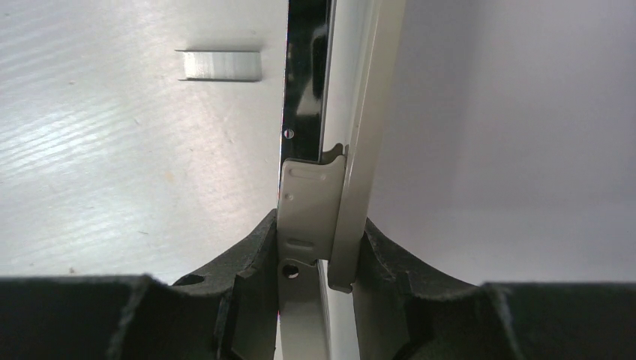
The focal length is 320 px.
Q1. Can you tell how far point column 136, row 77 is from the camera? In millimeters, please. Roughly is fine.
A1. Approximately 149 millimetres

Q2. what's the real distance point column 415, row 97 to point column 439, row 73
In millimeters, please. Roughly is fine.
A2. Approximately 13 millimetres

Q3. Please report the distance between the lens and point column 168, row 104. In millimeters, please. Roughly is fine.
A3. Approximately 152 millimetres

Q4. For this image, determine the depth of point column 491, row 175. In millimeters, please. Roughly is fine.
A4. Approximately 146 millimetres

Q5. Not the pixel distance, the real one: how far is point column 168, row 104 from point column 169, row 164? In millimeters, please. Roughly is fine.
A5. Approximately 31 millimetres

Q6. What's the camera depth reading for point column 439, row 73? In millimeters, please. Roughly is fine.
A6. Approximately 133 millimetres

